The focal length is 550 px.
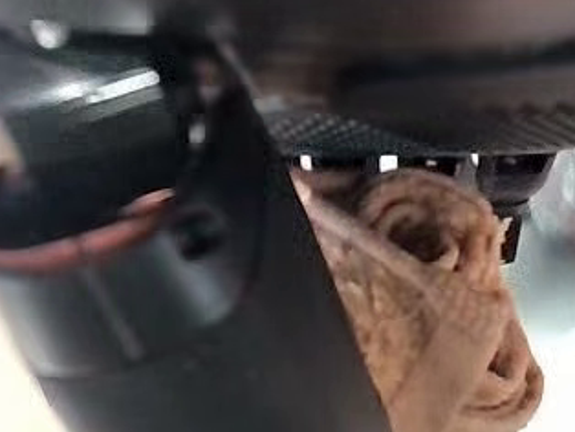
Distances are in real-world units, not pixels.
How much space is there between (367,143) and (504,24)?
0.037 meters

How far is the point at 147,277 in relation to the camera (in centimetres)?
5.3

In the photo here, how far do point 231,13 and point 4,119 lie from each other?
2.2 cm

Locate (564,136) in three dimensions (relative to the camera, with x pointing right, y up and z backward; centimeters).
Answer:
(3.7, 1.1, -7.3)

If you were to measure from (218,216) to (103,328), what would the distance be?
0.049ft

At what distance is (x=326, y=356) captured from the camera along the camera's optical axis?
0.216ft

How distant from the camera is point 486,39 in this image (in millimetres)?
50

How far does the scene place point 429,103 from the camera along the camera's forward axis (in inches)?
2.43

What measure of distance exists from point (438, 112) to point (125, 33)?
0.033 m

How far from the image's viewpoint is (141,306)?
5.3cm

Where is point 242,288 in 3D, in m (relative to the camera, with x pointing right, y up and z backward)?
(-0.005, -0.007, -0.056)

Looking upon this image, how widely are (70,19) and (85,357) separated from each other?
3.0 cm

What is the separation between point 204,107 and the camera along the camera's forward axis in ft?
0.185

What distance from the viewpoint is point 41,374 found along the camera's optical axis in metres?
0.058

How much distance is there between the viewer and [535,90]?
0.188 feet

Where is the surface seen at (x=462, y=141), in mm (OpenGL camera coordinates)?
(25, 11, -79)

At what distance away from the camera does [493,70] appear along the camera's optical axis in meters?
0.054
